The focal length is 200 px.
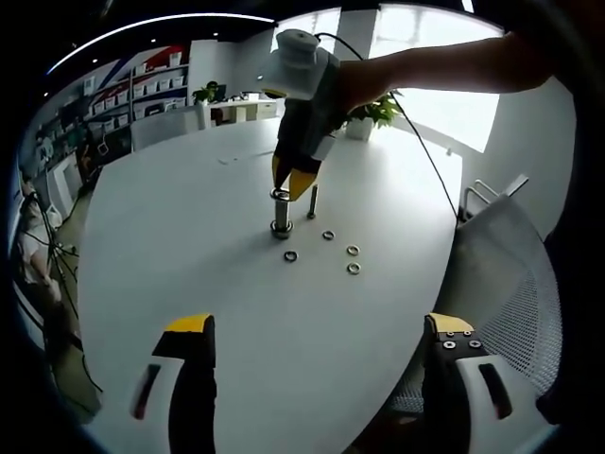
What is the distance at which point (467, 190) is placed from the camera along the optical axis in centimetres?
112.8

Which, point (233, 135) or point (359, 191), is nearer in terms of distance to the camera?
point (359, 191)

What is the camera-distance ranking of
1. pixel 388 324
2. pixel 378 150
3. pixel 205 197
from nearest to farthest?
1. pixel 388 324
2. pixel 205 197
3. pixel 378 150

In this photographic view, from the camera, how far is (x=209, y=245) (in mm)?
269

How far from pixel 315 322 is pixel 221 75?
512.6cm

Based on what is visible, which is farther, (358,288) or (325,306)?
(358,288)

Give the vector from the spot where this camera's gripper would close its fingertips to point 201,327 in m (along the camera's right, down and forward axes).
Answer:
(-0.061, -0.009, -0.033)

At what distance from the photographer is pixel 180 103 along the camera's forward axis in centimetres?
289.8

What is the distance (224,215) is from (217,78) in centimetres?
485.7

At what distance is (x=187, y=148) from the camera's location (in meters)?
0.62

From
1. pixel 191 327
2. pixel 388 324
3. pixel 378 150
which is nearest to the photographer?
pixel 191 327

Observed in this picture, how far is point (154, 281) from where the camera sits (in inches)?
7.91

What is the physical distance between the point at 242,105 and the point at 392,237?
11.320 ft

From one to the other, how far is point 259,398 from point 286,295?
0.410 feet

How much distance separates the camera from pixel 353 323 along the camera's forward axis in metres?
0.21

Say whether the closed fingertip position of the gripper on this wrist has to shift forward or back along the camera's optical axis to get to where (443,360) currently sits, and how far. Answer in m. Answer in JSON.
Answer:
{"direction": "back", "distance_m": 0.057}

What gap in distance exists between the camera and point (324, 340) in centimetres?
18.9

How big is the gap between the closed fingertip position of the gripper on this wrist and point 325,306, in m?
0.11

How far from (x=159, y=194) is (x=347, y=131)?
891mm

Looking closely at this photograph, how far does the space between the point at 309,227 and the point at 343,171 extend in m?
0.28

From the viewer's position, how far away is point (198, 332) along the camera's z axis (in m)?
0.08

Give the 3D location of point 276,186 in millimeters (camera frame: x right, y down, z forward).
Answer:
(-53, -64, 277)

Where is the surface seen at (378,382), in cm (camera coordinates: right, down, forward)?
(6.6, 15.4, 15.4)

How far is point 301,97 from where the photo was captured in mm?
167

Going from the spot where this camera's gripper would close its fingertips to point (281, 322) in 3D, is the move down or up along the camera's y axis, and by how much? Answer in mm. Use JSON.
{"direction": "down", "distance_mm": 40}

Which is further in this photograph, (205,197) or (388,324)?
(205,197)

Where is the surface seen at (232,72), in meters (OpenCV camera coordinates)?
(-1.892, -3.683, 3.253)
